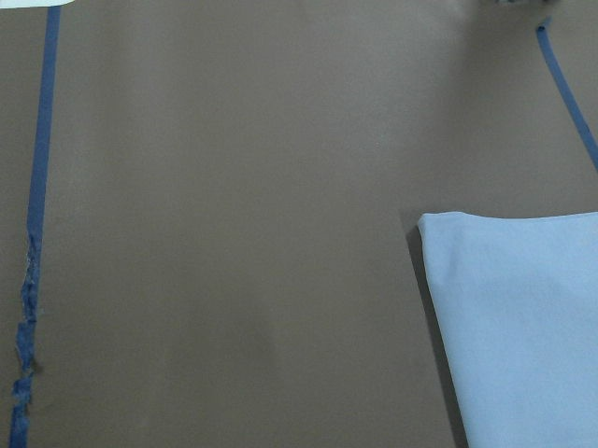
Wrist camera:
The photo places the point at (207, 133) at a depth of 0.313m.
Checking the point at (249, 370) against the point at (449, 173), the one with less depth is the point at (249, 370).
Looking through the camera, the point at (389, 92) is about 0.338m away.
